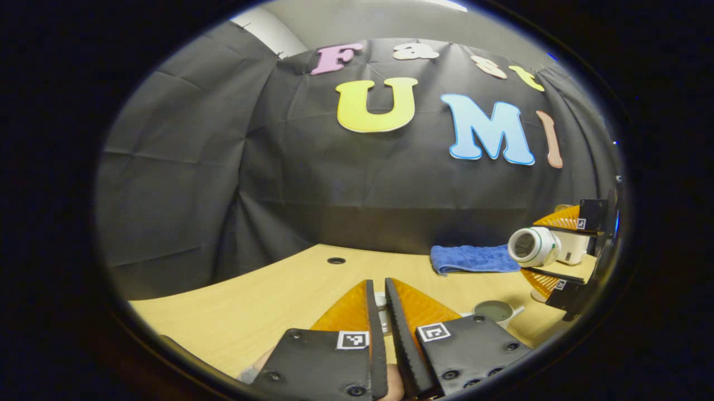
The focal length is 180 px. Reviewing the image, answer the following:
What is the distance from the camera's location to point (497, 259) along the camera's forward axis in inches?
15.66

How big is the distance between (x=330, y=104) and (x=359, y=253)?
2.331 feet

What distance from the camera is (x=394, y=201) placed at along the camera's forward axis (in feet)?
1.98

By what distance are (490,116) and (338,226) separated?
80.3 cm

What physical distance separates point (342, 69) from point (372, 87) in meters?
0.28

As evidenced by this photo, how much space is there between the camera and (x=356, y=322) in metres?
0.08

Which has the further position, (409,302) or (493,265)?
(493,265)

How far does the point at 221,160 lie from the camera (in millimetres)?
574

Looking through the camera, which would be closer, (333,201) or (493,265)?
(493,265)

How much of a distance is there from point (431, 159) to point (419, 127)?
14.7cm

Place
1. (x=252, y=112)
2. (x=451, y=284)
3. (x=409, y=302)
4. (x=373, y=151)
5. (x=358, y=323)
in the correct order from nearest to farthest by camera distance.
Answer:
(x=358, y=323)
(x=409, y=302)
(x=451, y=284)
(x=373, y=151)
(x=252, y=112)

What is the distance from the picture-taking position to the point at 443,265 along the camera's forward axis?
1.426 feet

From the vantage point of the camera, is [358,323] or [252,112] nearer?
[358,323]

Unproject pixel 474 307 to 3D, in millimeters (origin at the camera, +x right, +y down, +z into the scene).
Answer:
(232, 236, 232)

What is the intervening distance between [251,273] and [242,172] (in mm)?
551

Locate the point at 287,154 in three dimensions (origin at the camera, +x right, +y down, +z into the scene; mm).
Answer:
(-289, -226, 670)

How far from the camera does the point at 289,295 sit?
296 millimetres

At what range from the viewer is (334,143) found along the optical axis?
0.64 m

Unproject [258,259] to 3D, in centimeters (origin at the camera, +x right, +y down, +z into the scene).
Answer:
(-47.2, 30.9, 71.2)

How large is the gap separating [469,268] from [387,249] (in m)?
0.32

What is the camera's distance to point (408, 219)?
0.60 meters

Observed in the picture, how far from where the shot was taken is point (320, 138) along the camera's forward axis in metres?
0.65

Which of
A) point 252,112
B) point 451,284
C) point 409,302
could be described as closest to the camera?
point 409,302
